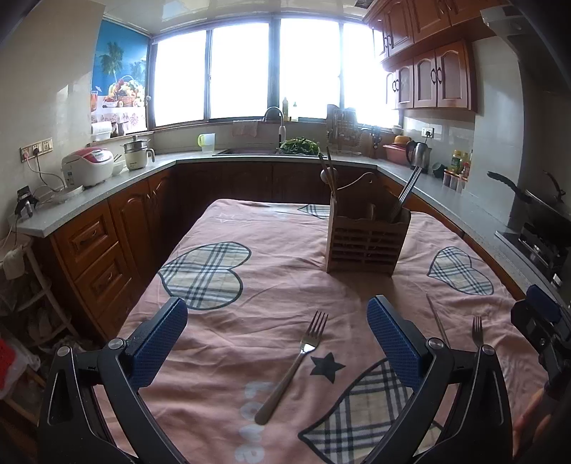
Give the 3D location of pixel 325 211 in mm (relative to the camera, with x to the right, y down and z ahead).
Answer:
(159, -70, 675)

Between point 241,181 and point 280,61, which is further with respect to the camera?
point 280,61

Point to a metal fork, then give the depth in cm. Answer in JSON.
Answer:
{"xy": [293, 368], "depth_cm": 23.2}

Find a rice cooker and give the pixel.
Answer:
[87, 166]

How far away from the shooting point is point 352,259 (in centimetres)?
39.5

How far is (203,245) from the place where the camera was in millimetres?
478

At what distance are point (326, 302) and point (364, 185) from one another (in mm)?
227

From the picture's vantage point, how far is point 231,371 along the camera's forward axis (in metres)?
0.225

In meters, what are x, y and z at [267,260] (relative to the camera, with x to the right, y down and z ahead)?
(-0.014, 0.052, 0.440)

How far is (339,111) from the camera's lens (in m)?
1.529

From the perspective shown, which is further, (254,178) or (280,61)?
(280,61)

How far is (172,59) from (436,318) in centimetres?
278.4

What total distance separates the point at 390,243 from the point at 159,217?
1349mm

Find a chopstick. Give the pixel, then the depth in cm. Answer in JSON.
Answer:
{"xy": [437, 318], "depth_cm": 28.0}

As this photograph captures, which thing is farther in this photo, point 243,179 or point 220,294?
point 243,179

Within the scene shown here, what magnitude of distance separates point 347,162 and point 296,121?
70.2 centimetres

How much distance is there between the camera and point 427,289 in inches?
13.70

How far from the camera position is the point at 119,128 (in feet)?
4.460

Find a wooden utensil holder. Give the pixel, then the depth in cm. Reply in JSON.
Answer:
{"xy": [366, 243], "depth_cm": 37.3}

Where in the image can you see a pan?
(535, 203)

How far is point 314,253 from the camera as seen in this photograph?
460 millimetres

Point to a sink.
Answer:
(249, 152)

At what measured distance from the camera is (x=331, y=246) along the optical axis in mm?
387
